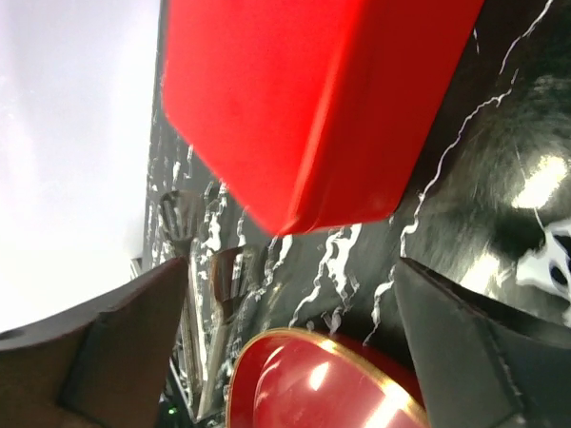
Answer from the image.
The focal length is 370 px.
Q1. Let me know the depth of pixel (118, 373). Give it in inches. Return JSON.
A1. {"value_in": 3.5}

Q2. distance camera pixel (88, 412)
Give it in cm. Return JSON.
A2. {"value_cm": 7.7}

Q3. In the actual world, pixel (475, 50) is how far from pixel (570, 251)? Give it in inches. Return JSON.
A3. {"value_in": 3.4}

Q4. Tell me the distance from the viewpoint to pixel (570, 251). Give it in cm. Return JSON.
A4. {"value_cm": 12.9}

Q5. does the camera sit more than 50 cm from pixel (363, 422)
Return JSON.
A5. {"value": false}

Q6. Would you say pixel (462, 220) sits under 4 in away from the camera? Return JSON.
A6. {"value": false}

